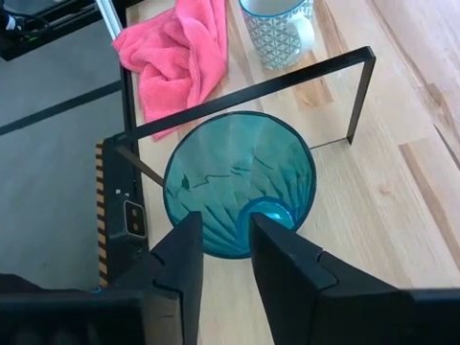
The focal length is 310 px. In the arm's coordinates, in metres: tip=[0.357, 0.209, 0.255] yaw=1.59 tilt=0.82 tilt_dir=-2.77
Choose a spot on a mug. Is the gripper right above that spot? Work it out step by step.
Mug: at (280, 29)
Going straight down, the gripper lands at: (298, 276)
Error right in the image: about 0.016 m (measured in the arm's xy plane; from this camera angle, the point appears left of the landing spot)
Error up in the image: about 0.261 m
Image right, in the arm's axes = (cos(yaw), sin(yaw)) = (cos(1.59), sin(1.59)) = (-0.019, 1.000)
Image up, in the arm's axes = (-sin(yaw), cos(yaw)) = (-1.000, -0.019)
Move = error right * image right + error up * image up = 0.016 * (-0.019, 1.000) + 0.261 * (-1.000, -0.019) = (-0.261, 0.011) m
Target = tip + move = (0.357, 0.209) + (-0.261, 0.011) = (0.096, 0.220) m
Distance to move = sqrt((-0.261)^2 + 0.011^2) = 0.261 m
Lined up (within 0.02 m)? 0.261 >= 0.02, so no
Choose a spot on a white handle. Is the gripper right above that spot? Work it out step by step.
White handle: at (299, 25)
Going straight down, the gripper lands at: (298, 276)
Error right in the image: about 0.037 m
Error up in the image: about 0.254 m
Image right, in the arm's axes = (cos(yaw), sin(yaw)) = (cos(1.59), sin(1.59)) = (-0.019, 1.000)
Image up, in the arm's axes = (-sin(yaw), cos(yaw)) = (-1.000, -0.019)
Move = error right * image right + error up * image up = 0.037 * (-0.019, 1.000) + 0.254 * (-1.000, -0.019) = (-0.255, 0.032) m
Target = tip + move = (0.357, 0.209) + (-0.255, 0.032) = (0.102, 0.241) m
Distance to move = sqrt((-0.255)^2 + 0.032^2) = 0.257 m
Lined up (within 0.02 m)? 0.257 >= 0.02, so no
